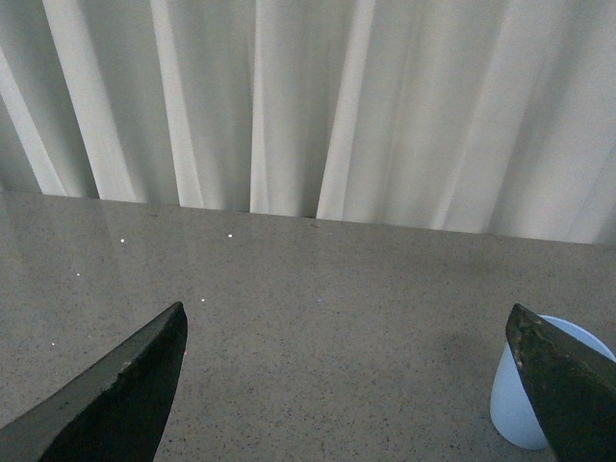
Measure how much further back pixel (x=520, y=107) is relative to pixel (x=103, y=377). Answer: 18 inches
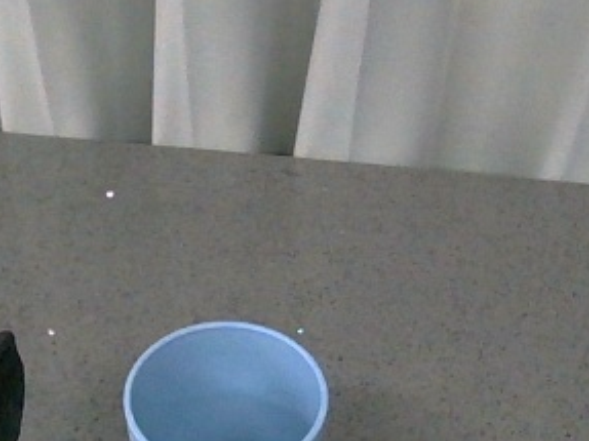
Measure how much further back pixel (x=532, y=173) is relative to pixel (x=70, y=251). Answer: 5 inches
